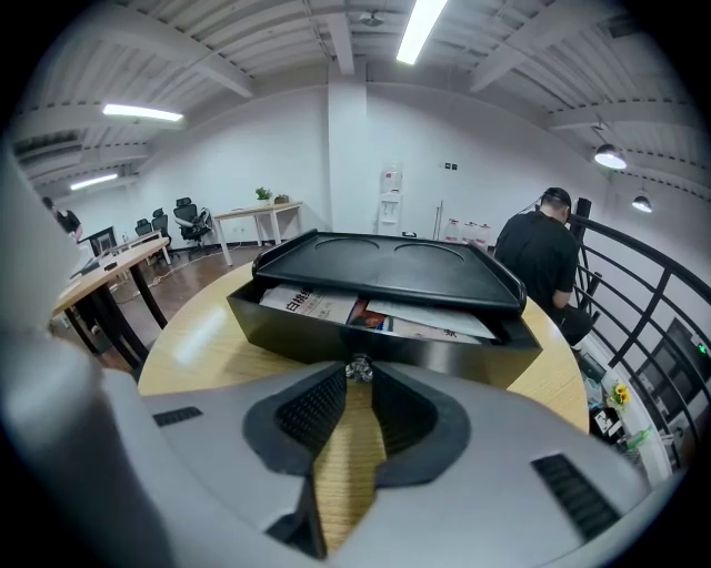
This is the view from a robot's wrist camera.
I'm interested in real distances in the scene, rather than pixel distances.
| the spot at pixel column 501, row 288 ↔ the spot at pixel column 226, row 263 distance | 2.99 metres |
| Distance (the spot at pixel column 467, row 163, the spot at pixel column 209, row 215) | 4.74 metres |
| farther from viewpoint the spot at pixel column 226, row 263 vs the spot at pixel column 356, row 264 | The spot at pixel column 226, row 263 |
